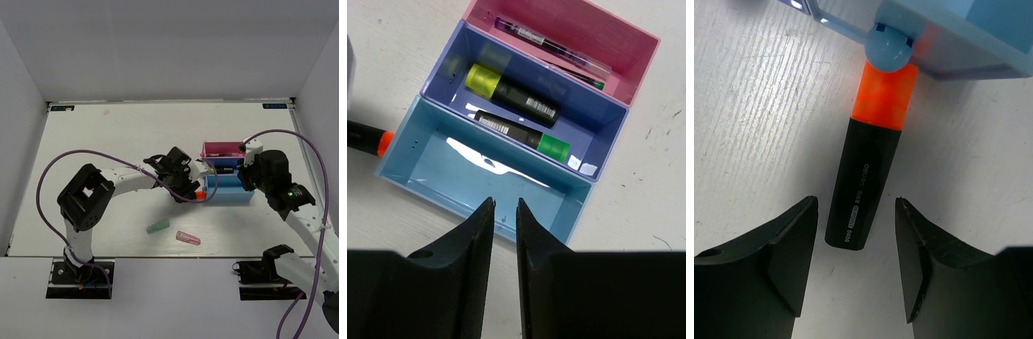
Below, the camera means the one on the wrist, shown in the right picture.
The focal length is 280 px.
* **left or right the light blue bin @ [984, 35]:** right
